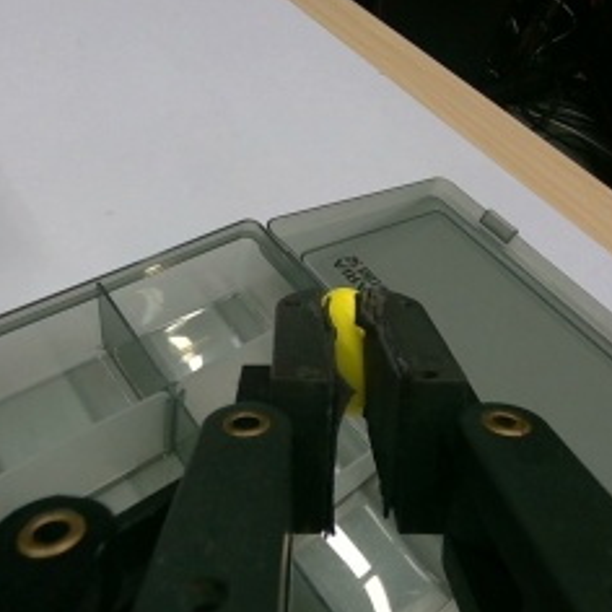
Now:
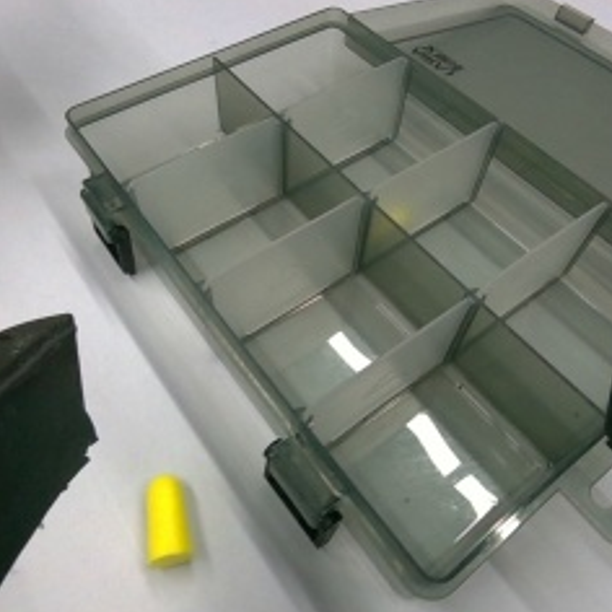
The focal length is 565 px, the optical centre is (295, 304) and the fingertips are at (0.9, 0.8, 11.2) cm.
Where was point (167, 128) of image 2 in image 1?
[37, 349]
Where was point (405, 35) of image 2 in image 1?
[324, 241]
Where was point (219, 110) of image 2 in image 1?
[101, 329]
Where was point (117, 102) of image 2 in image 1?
out of view
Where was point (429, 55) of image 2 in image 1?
[345, 264]
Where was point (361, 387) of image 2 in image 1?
out of view
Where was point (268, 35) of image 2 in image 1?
[168, 253]
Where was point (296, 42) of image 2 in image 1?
[204, 254]
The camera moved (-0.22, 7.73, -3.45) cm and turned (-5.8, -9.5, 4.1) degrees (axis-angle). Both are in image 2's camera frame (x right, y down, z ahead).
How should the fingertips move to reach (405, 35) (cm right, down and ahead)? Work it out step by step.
Match in image 1: (324, 241)
Lens distortion: small
With the camera's turn undone = (324, 241) rotated by (5.8, 9.5, -4.1) degrees = (414, 175)
Disparity in y = 175 - 35 = 140 px
Pixels from centre = 175 - 304 = -129 px
Depth = (focal length * move down - pixels from centre * move ahead) / disparity = (565 * 7.73 - (-129) * (-3.45)) / 140 = (4367.45 - 445.05) / 140 = 3922.4 / 140 = 28.0 cm
Right of the camera: about 5.5 cm
Down from the camera: about -13.5 cm
Offset = (right, down, depth) - fingertips = (5.5, -13.5, 28.0) - (0.9, 0.8, 11.2) = (4.6, -14.3, 16.8) cm
Between the fingers? no
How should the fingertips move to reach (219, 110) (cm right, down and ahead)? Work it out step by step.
Match in image 1: (101, 329)
Lens distortion: small
With the camera's turn undone = (101, 329) rotated by (5.8, 9.5, -4.1) degrees = (201, 282)
Disparity in y = 282 - 110 = 172 px
Pixels from centre = 282 - 304 = -22 px
Depth = (focal length * move down - pixels from centre * move ahead) / disparity = (565 * 7.73 - (-22) * (-3.45)) / 172 = (4367.45 - 75.9) / 172 = 4291.55 / 172 = 25.0 cm
Right of the camera = (x - centre x) * depth / focal length = (219 - 295) * 25.0 / 565 = -3.4 cm
Down from the camera = (y - centre y) * depth / focal length = (110 - 304) * 25.0 / 565 = -8.6 cm
Offset = (right, down, depth) - fingertips = (-3.4, -8.6, 25.0) - (0.9, 0.8, 11.2) = (-4.3, -9.4, 13.8) cm
Between the fingers? no
